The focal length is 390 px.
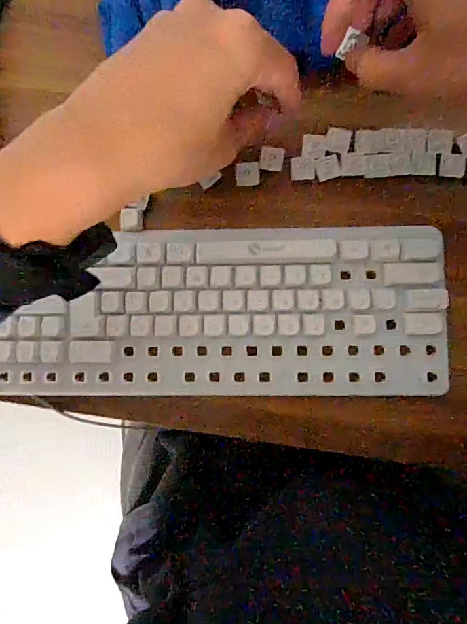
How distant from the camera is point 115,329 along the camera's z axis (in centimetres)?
29.8

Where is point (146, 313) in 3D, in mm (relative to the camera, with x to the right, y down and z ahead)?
(-67, 1, 298)

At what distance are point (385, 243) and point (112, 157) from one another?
206 mm

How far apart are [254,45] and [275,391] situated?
8.47 inches

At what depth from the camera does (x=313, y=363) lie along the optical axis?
0.951 ft

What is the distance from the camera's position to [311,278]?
293mm

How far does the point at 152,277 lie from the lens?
11.82 inches

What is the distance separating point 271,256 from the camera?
0.293 metres

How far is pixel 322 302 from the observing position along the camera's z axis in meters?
0.292

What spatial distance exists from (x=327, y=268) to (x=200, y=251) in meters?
0.098

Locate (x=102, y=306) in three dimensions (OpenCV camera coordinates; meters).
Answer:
(-0.101, -0.004, 0.298)

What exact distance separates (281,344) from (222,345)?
4.5 centimetres

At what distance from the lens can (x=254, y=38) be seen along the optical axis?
0.609 feet

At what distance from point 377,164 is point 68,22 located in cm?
27.6

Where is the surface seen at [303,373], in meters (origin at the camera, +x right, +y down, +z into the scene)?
(0.052, 0.046, 0.289)

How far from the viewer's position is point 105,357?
29.6 centimetres

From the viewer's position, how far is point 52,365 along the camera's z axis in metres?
0.300

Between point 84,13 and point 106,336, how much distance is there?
0.865 ft
